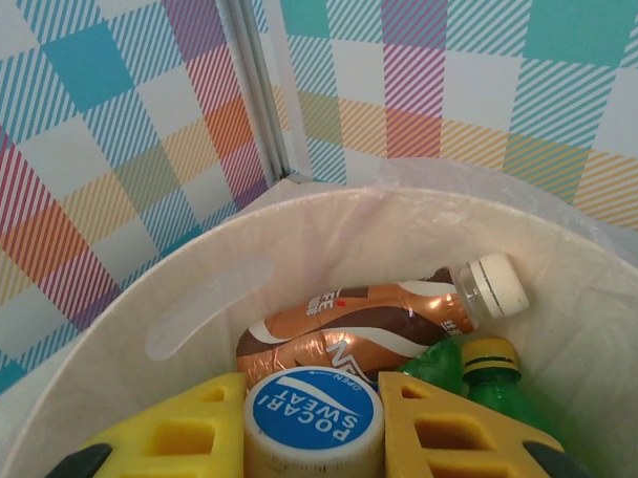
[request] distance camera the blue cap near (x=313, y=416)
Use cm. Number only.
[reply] 7.4
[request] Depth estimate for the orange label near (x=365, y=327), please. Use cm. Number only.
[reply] 21.7
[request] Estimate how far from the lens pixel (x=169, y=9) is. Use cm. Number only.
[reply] 57.3
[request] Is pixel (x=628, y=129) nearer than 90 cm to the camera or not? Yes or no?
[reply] Yes.
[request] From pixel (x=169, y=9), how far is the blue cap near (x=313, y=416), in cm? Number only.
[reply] 64.6
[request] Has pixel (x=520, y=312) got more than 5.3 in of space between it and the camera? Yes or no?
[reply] Yes.
